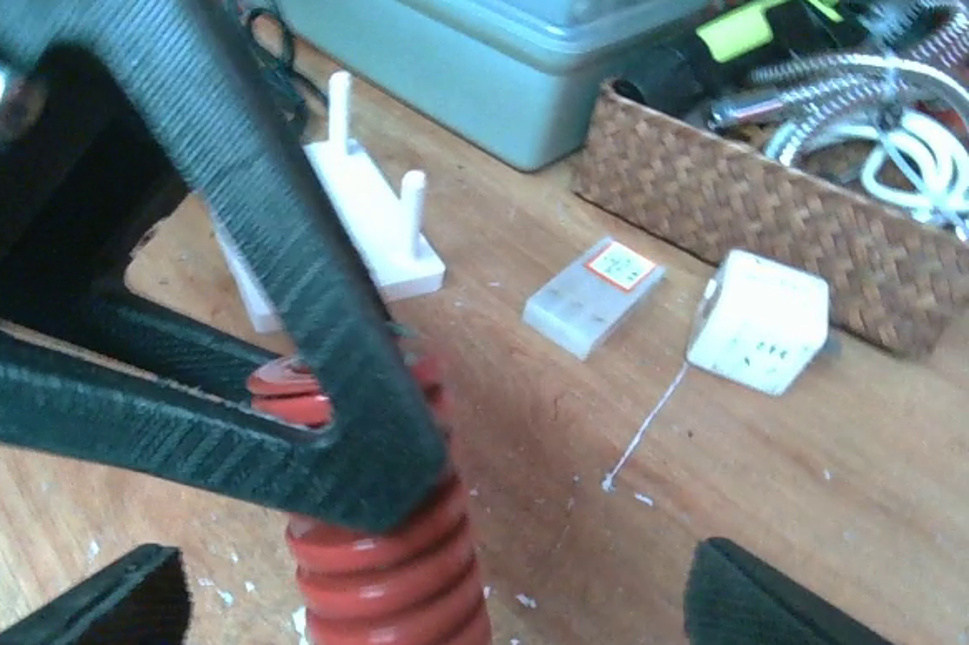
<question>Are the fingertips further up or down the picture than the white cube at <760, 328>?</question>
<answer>down</answer>
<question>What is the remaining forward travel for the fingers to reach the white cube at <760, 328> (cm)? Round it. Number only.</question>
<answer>25</answer>
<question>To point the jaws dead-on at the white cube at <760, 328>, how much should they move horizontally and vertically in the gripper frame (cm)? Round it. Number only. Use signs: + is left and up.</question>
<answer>[-17, -7]</answer>
